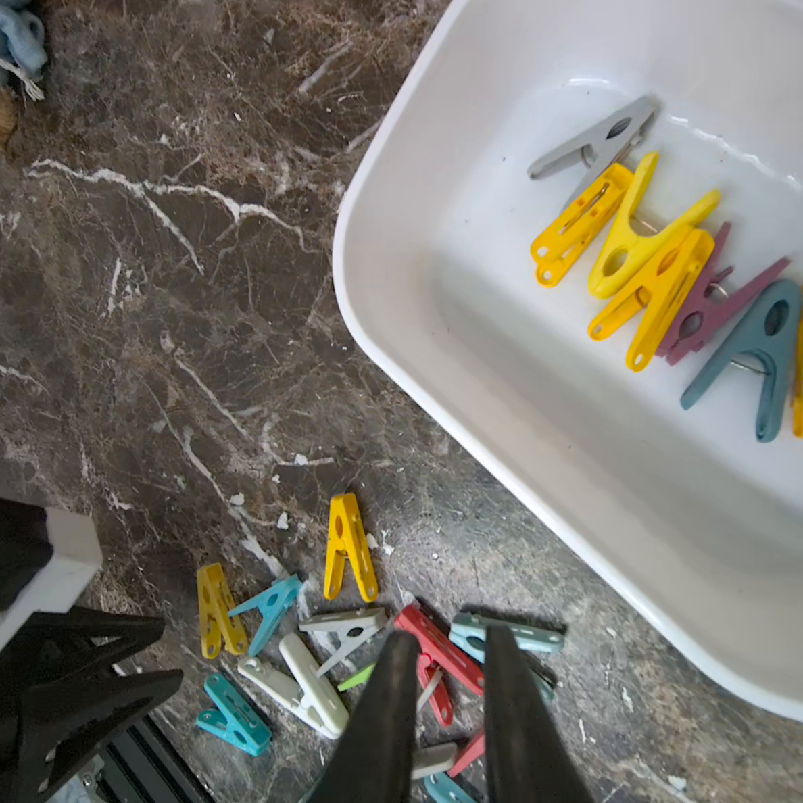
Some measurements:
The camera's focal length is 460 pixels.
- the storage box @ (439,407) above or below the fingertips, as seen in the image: above
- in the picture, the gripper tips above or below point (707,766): above
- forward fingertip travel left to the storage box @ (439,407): 9 centimetres
